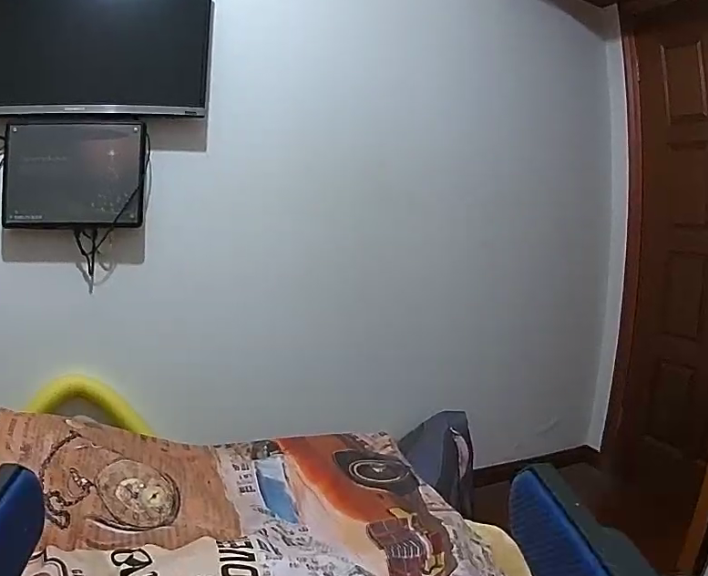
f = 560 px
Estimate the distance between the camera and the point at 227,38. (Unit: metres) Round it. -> 1.5
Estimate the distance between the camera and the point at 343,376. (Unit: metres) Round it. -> 1.8
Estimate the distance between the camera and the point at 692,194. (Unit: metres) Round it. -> 1.8
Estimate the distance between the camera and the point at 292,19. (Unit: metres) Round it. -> 1.6
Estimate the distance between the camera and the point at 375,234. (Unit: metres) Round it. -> 1.8
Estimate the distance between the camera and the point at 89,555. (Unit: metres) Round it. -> 0.6
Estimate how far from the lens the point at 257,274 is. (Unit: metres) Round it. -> 1.7
